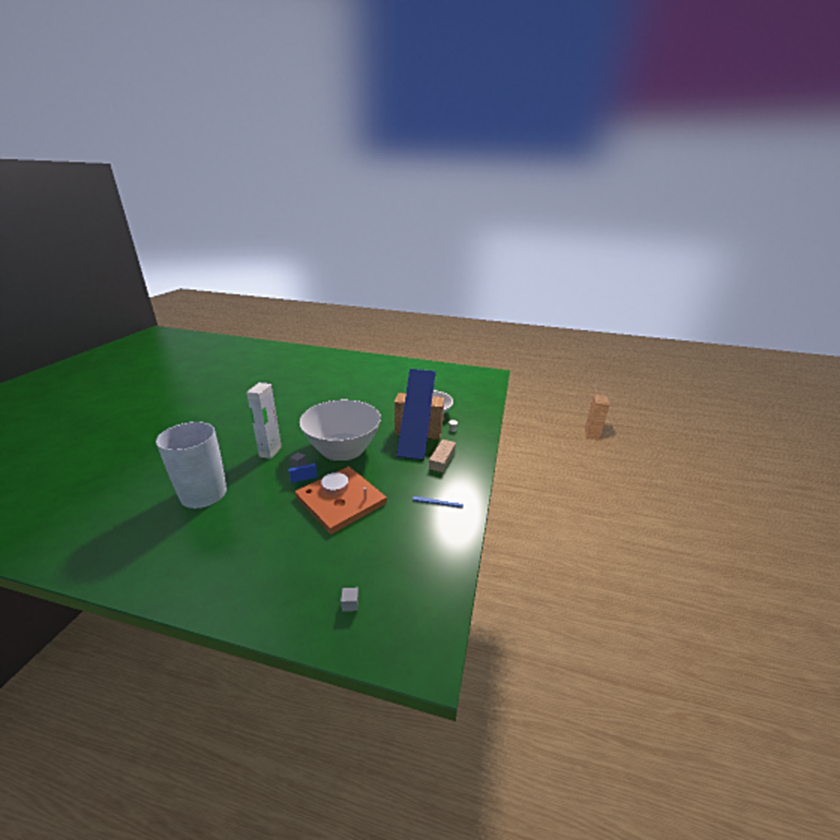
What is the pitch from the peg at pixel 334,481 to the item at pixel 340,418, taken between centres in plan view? Approximately 6 in.
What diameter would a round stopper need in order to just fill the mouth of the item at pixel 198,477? Approximately 4 in.
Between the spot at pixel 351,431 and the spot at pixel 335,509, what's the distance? Approximately 11 in.
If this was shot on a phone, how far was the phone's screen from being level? Approximately 60°.
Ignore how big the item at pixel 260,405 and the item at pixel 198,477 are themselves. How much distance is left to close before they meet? Approximately 4 in.
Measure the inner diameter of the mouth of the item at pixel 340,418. Approximately 7 in.
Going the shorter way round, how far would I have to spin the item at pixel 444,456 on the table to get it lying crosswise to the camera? Approximately 69°.
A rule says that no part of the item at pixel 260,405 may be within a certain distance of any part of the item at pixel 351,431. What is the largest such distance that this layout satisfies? Approximately 2 in.
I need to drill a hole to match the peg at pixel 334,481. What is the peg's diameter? Approximately 2 in.
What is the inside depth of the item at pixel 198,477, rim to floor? Approximately 5 in.
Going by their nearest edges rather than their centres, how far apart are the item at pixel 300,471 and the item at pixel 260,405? Approximately 4 in.
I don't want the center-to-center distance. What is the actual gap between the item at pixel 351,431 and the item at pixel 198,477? Approximately 7 in.
